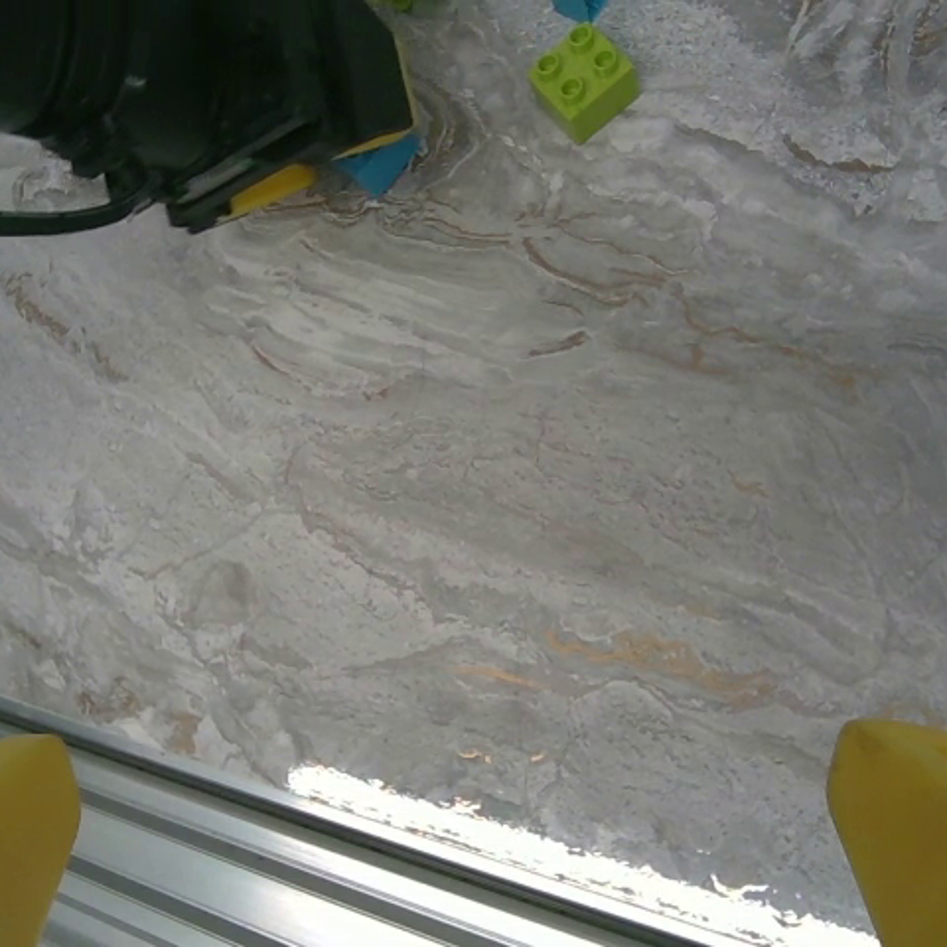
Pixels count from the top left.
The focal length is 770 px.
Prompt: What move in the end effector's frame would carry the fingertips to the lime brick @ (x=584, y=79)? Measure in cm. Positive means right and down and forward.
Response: (5.5, -8.4, 27.0)

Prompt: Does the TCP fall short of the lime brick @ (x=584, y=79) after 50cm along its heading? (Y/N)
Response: N.

